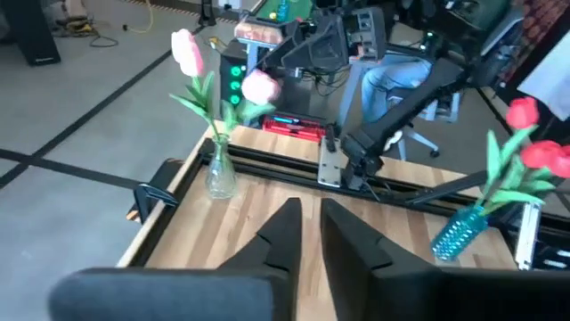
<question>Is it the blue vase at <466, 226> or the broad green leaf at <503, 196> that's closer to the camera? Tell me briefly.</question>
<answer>The broad green leaf is closest.</answer>
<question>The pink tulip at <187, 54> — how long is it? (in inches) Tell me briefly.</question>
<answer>Approximately 2.7 inches.</answer>
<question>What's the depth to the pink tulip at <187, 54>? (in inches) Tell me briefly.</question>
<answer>16.2 inches from the camera.</answer>
